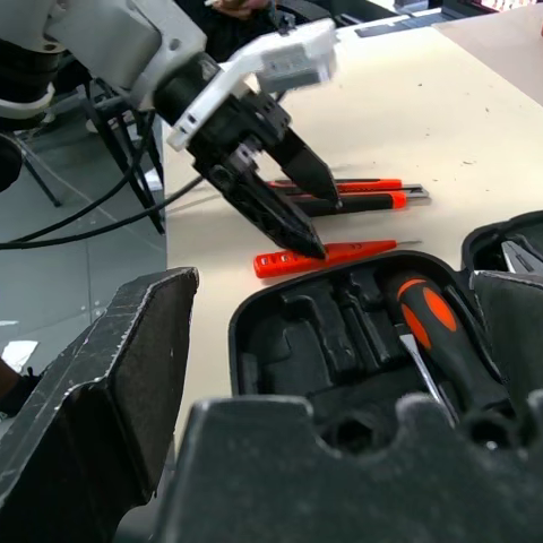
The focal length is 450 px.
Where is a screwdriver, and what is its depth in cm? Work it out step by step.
Location: (272, 265)
Endpoints: (254, 267), (420, 241)
Size in the image = √((420 − 254)² + (267 − 241)²) = 168 px
Real size ≈ 11.7 cm
Distance from the camera = focal length × real size ÷ size in the image = 450 × 11.7 ÷ 168 = 31.3 cm
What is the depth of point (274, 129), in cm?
26.6
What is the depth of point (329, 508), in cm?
4.0
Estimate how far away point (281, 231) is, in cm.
27.8
